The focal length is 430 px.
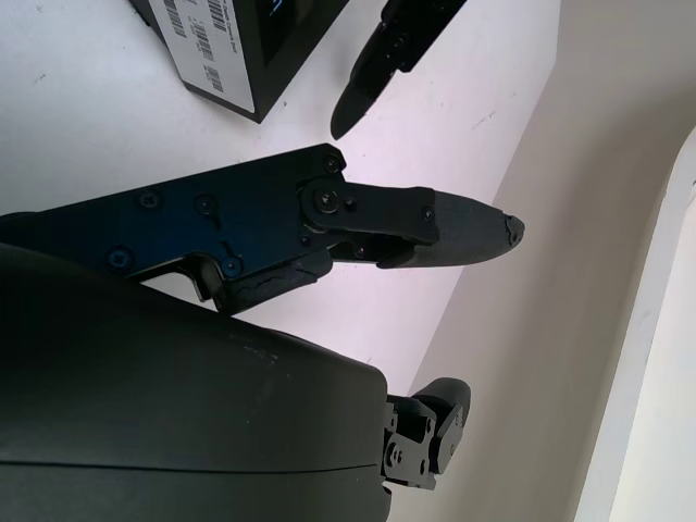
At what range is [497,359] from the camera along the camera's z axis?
744mm

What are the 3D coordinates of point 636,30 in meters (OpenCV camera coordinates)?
(0.549, -0.454, 0.831)

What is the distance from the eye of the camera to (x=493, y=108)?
0.586 meters

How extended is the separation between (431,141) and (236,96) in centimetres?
29.7

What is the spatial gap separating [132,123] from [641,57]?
96.8cm

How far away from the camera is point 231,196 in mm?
79

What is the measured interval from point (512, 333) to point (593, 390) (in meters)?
0.154

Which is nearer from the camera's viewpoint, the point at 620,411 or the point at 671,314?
the point at 620,411

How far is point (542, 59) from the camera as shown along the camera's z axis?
70.7cm

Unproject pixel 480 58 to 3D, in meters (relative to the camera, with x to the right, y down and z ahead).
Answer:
(0.141, -0.233, 0.486)

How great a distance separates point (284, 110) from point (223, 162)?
0.176 ft

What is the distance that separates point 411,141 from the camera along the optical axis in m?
0.418

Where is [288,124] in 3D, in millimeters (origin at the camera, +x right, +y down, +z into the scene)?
(-44, -88, 272)

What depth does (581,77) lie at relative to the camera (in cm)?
83.3

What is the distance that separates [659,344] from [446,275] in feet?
1.246

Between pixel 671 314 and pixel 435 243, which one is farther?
pixel 671 314

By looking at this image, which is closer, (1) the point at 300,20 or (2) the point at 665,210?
(1) the point at 300,20

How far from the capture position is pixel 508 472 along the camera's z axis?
0.703 metres

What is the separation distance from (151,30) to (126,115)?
0.123 ft

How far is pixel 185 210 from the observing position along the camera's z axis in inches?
2.95

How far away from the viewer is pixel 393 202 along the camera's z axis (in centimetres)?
9.5

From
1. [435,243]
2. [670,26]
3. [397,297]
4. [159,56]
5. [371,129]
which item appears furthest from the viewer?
[670,26]

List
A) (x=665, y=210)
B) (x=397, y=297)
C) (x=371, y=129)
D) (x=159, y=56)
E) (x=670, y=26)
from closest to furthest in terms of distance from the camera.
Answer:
1. (x=159, y=56)
2. (x=371, y=129)
3. (x=397, y=297)
4. (x=665, y=210)
5. (x=670, y=26)
